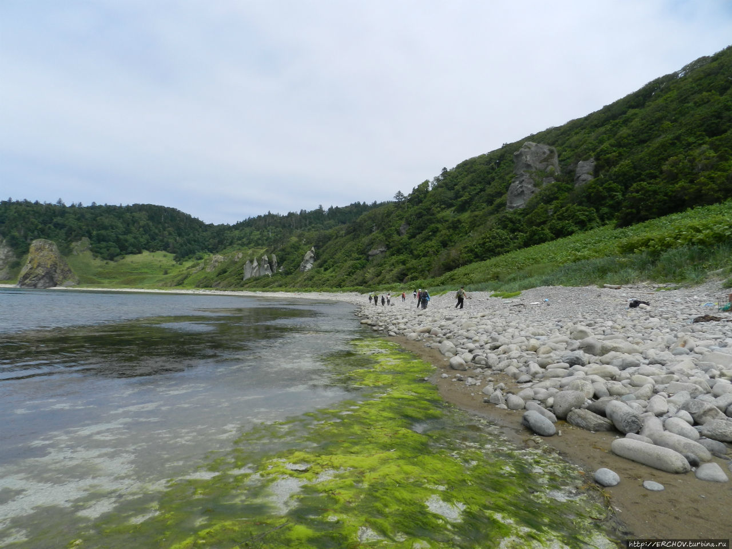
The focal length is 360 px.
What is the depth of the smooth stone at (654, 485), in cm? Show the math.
Edges: (642, 483), (664, 489)
Real span ≈ 26.1 cm
Apparent span = √((664 - 642)² + (489 - 483)²) = 23 px
Distance = focal length · real span / apparent span = 360 · 26.1 / 23 = 408.5 cm
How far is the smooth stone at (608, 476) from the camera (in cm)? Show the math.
Edges: (594, 471), (618, 483)
Real span ≈ 33.2 cm
Apparent span = √((618 - 594)² + (483 - 471)²) = 27 px
Distance = focal length · real span / apparent span = 360 · 33.2 / 27 = 442.7 cm
